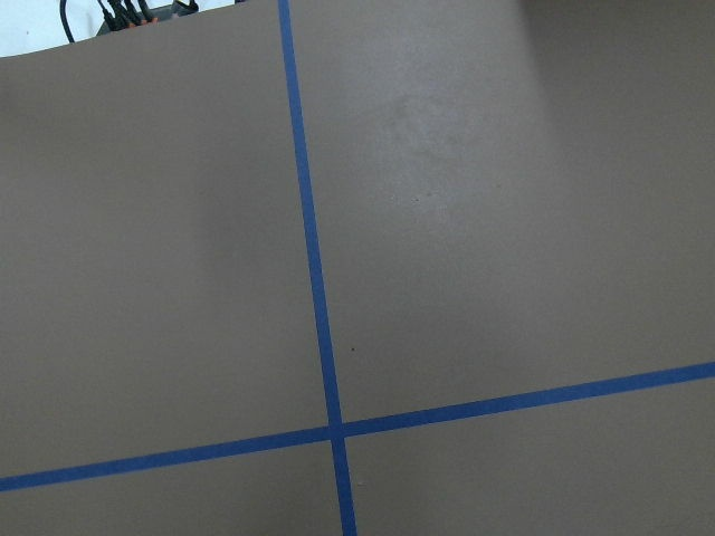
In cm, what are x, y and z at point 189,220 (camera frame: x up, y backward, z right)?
(3.9, -44.1, -14.5)

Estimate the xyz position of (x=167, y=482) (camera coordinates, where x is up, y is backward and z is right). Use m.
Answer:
(-0.163, -0.388, -0.144)

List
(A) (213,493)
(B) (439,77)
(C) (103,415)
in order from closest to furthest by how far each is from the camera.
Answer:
(A) (213,493) → (C) (103,415) → (B) (439,77)

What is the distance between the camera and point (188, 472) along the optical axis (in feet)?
1.272

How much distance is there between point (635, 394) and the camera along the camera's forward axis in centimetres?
36.2

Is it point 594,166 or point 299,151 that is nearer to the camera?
point 594,166

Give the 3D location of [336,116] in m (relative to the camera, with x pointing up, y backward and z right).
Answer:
(0.130, -0.449, -0.019)

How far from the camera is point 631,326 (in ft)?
1.226

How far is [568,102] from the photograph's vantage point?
425 millimetres

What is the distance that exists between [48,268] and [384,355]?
0.301 m

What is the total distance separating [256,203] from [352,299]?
0.118m

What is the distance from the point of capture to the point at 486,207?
1.348 feet

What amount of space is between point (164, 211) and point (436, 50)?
275 millimetres

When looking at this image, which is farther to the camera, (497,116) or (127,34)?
(127,34)

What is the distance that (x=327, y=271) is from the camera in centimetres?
41.4

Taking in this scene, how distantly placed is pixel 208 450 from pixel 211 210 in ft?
0.637

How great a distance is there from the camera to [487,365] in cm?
38.0

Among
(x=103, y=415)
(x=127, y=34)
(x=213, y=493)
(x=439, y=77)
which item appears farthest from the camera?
(x=127, y=34)

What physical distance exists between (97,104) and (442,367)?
1.298ft

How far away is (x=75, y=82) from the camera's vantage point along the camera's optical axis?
49.5 centimetres

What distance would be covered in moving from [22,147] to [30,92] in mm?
60

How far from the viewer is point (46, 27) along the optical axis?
2.126 feet

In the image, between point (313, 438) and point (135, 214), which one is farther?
point (135, 214)
